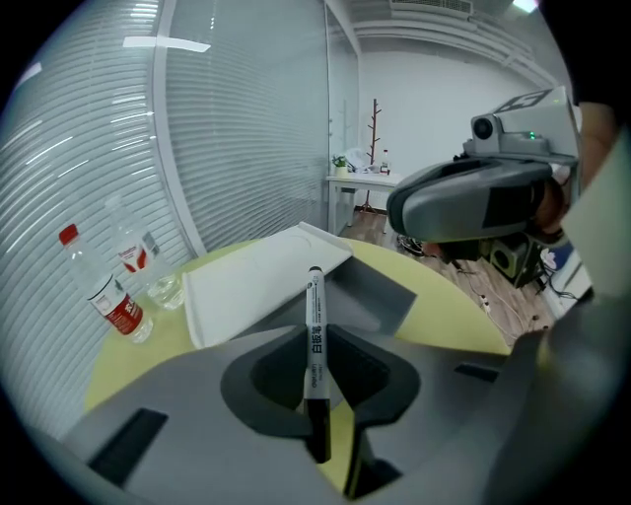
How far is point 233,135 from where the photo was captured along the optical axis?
38.9cm

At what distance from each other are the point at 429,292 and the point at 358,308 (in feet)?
0.506

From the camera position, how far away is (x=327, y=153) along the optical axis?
1062mm

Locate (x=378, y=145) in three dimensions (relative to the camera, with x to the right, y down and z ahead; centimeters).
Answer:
(89.5, -152.5, 175.9)

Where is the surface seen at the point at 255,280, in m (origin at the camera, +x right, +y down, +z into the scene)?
(-0.081, 0.039, 0.192)

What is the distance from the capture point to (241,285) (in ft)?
0.601

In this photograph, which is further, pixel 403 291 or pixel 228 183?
pixel 228 183

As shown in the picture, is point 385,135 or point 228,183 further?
point 385,135

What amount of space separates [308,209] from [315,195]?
0.135m

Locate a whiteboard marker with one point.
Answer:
[314,302]

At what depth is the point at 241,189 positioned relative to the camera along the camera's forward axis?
0.500 m

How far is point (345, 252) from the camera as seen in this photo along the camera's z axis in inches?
9.52

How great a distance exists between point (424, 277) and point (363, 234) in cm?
168.0

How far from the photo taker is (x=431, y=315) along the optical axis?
206 millimetres

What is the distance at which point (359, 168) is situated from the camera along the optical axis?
134.3cm

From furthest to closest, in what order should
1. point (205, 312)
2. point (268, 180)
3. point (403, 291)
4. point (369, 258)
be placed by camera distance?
1. point (268, 180)
2. point (369, 258)
3. point (403, 291)
4. point (205, 312)

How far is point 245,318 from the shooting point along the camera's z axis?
5.79 inches

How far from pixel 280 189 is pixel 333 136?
819mm
